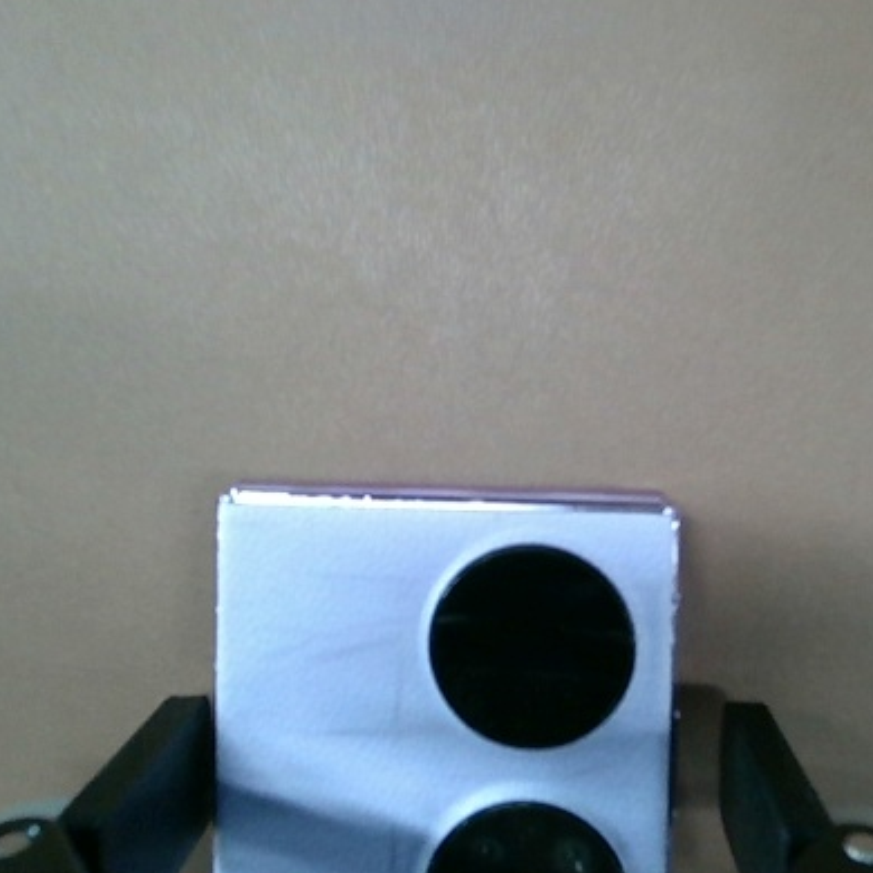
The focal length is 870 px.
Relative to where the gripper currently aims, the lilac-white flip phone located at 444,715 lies 0.4 cm to the left and 1.5 cm up.
